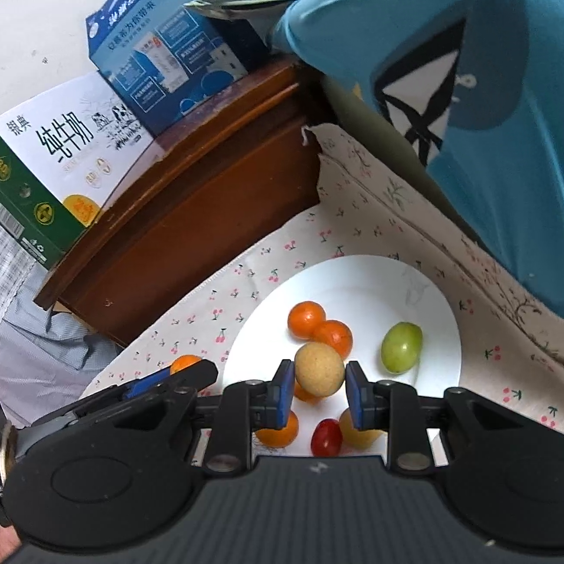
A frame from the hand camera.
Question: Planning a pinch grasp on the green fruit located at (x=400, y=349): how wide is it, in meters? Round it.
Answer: It's about 0.03 m across.

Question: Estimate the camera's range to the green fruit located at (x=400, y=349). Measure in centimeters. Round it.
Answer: 21 cm, roughly.

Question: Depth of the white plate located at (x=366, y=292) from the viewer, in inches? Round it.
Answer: That's 11 in.

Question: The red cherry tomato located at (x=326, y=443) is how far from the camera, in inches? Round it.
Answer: About 8 in from the camera.

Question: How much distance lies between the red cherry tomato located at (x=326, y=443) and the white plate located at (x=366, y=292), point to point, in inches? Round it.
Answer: The distance is about 5 in.

